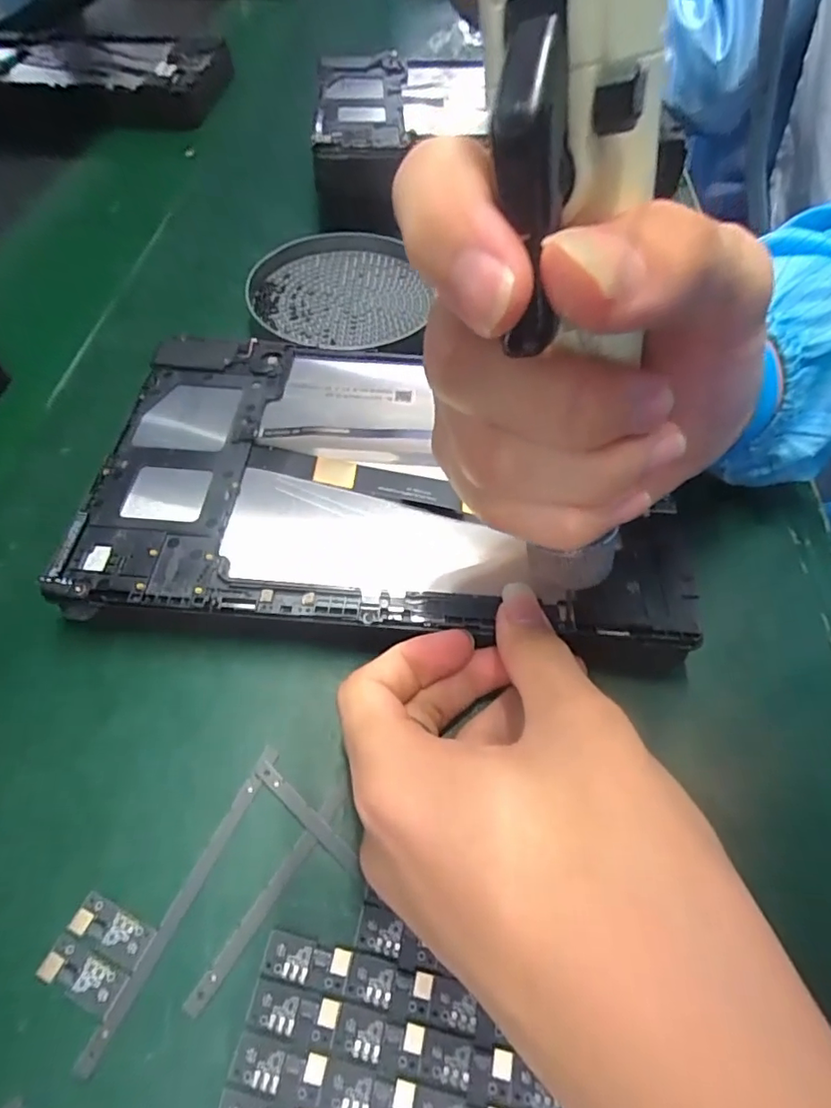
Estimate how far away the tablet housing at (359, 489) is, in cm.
24.3
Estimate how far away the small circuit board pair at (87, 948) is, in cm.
16.6
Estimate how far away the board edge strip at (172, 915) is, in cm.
17.7
